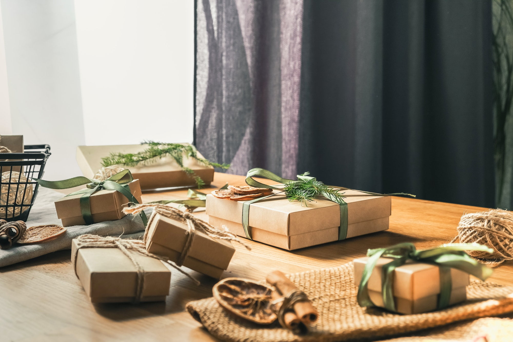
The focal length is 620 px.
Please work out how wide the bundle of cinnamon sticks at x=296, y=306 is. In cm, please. 3.0
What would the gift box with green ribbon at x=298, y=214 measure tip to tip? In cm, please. 23.8
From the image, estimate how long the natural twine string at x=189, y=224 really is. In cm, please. 14.6
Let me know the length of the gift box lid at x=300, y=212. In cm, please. 23.3
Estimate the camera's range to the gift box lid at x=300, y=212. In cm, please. 75.7
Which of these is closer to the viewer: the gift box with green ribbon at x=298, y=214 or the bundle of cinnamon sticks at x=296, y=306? bundle of cinnamon sticks
